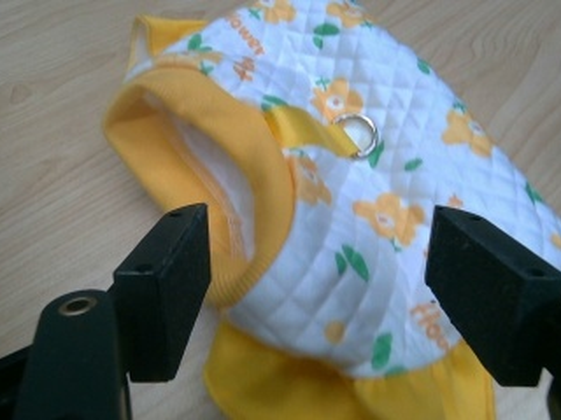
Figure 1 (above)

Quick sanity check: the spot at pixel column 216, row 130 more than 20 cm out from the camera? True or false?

false

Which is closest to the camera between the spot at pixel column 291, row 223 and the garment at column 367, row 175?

spot at pixel column 291, row 223

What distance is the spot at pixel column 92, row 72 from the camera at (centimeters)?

22.4

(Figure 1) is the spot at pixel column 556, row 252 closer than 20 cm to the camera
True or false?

true

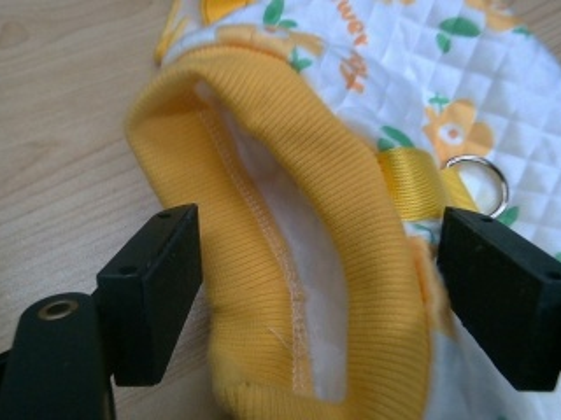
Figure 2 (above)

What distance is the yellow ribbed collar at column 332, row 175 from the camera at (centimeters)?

9.4

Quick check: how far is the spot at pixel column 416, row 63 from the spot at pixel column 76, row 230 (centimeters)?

13.4

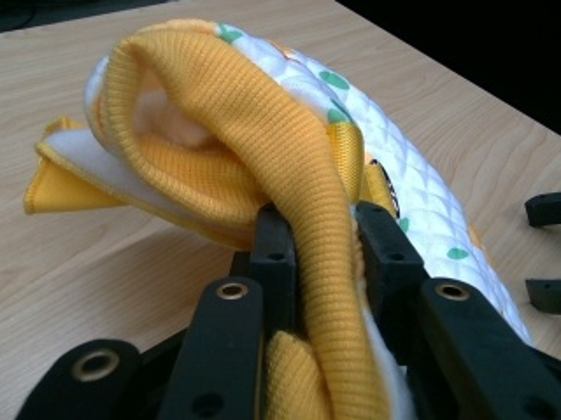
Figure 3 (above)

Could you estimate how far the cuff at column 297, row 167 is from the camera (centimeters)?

8.0

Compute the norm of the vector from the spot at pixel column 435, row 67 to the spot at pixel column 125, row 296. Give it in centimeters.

37.4

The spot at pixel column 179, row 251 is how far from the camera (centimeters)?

21.6

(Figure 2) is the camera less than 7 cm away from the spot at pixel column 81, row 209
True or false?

false

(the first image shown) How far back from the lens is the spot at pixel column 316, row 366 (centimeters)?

12.9

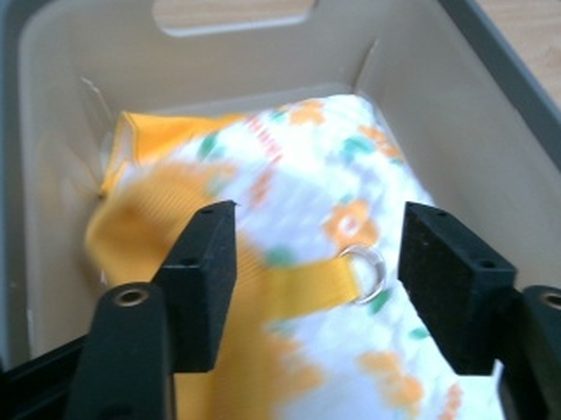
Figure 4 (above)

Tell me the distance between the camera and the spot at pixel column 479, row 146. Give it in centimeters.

18.2

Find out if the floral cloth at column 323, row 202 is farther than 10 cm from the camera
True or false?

true

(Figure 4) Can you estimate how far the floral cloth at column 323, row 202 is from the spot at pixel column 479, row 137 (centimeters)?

8.3

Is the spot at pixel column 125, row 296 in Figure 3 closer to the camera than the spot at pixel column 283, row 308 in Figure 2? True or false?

false

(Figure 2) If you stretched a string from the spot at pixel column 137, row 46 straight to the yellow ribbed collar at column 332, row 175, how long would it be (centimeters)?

11.3

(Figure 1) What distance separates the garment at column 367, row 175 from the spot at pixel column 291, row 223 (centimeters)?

6.9

